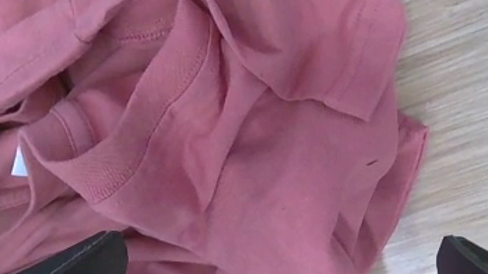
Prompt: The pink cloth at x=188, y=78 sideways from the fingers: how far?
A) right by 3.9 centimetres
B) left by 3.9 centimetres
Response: B)

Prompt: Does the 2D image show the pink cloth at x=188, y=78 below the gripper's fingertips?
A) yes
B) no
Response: B)

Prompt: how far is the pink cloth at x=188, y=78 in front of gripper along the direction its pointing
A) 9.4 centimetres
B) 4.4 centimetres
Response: A)

